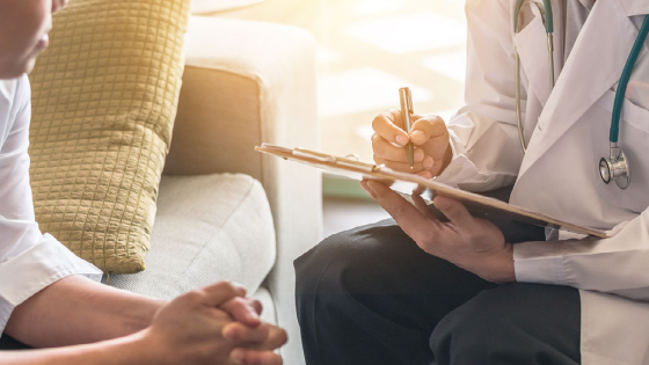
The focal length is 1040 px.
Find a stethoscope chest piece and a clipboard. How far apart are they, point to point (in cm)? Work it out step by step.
Stethoscope chest piece: at (615, 168), depth ≈ 97.0 cm
Clipboard: at (422, 185), depth ≈ 88.7 cm
Difference in the image plane ≈ 18.8 cm
Depth difference = 97.0 - 88.7 = 8.3 cm
Straight-line distance = √(difference in the image plane² + depth difference²) = √(18.8² + 8.3²) = 20.6 cm
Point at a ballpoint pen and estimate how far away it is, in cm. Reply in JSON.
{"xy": [407, 121], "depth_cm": 108.4}
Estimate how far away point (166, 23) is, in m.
1.27
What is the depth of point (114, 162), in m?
1.17
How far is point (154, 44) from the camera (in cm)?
125.1
